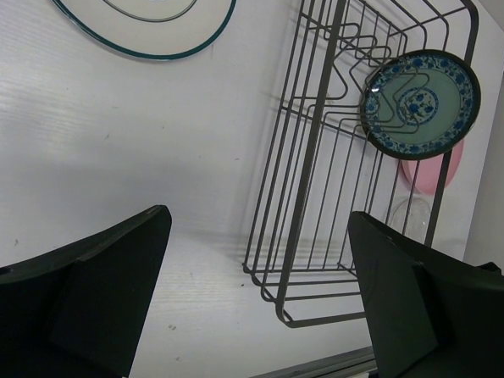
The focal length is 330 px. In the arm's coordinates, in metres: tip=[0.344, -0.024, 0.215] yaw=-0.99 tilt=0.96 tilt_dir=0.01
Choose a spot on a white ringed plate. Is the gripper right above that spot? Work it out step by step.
White ringed plate: at (135, 5)
Where the gripper would land: (133, 173)
Offset right in the image ≈ 0.005 m
Offset up in the image ≈ 0.148 m
Image right, in the arm's axes = (cos(yaw), sin(yaw)) = (cos(-0.99), sin(-0.99)) = (0.549, -0.836)
Image up, in the arm's axes = (-sin(yaw), cos(yaw)) = (0.836, 0.549)
Move = offset right × image right + offset up × image up = 0.005 × (0.549, -0.836) + 0.148 × (0.836, 0.549) = (0.126, 0.077) m
Target = tip + move = (0.344, -0.024) + (0.126, 0.077) = (0.470, 0.053) m
Length of the move = √(0.126² + 0.077²) = 0.148 m
Lined up (within 0.02 m)? 0.148 ≥ 0.02, so no
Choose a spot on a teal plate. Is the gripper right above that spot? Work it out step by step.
Teal plate: at (420, 105)
Where the gripper would land: (133, 173)
Offset right in the image ≈ 0.350 m
Offset up in the image ≈ 0.078 m
Image right, in the arm's axes = (cos(yaw), sin(yaw)) = (cos(-0.99), sin(-0.99)) = (0.549, -0.836)
Image up, in the arm's axes = (-sin(yaw), cos(yaw)) = (0.836, 0.549)
Move = offset right × image right + offset up × image up = 0.350 × (0.549, -0.836) + 0.078 × (0.836, 0.549) = (0.257, -0.250) m
Target = tip + move = (0.344, -0.024) + (0.257, -0.250) = (0.601, -0.274) m
Length of the move = √(0.257² + (-0.250)²) = 0.359 m
Lined up (within 0.02 m)? 0.359 ≥ 0.02, so no
